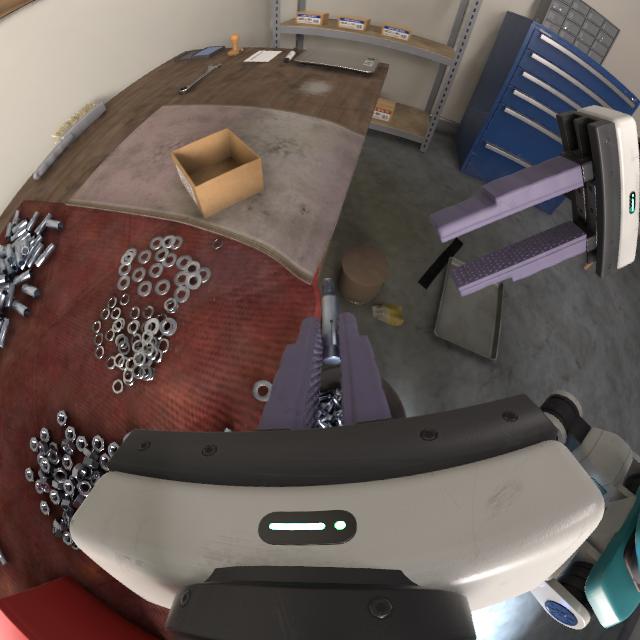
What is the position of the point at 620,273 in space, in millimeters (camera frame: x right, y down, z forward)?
(2126, -329, 1275)

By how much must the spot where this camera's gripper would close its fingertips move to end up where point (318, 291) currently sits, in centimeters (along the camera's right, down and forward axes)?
(-0.9, -3.8, 10.4)

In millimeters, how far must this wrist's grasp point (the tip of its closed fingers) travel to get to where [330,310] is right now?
16

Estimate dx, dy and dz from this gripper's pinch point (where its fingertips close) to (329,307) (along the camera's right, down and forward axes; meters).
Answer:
(0.000, -0.017, 0.009)

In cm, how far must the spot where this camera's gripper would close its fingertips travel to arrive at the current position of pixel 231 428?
13.5

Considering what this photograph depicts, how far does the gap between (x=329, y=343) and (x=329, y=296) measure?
1.52 inches

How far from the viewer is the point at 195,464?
6.6 cm

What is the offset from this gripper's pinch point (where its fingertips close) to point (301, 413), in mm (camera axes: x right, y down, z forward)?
(-14, 26, -106)

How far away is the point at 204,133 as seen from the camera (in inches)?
16.62

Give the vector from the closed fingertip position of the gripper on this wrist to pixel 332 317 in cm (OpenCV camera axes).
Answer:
(0.2, -0.9, 0.5)

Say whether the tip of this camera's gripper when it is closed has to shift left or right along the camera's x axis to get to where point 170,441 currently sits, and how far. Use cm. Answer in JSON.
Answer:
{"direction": "left", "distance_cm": 5.2}

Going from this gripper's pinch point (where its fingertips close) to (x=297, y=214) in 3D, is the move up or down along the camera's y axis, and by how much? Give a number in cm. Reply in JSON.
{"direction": "up", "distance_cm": 14.1}

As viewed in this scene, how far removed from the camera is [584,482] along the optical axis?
0.121 feet

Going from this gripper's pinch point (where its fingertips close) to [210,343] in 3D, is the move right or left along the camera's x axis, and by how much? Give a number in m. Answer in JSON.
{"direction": "left", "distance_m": 0.117}

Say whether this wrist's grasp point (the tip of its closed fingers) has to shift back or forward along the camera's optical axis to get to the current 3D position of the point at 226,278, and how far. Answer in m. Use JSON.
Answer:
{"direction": "forward", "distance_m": 0.101}

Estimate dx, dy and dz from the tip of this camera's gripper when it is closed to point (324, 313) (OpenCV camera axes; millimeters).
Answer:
(-4, -12, 8)

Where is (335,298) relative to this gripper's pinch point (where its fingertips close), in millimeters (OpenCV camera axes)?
(5, -24, 14)

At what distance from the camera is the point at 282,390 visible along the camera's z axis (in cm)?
11.8

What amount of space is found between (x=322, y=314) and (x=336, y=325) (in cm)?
1.5
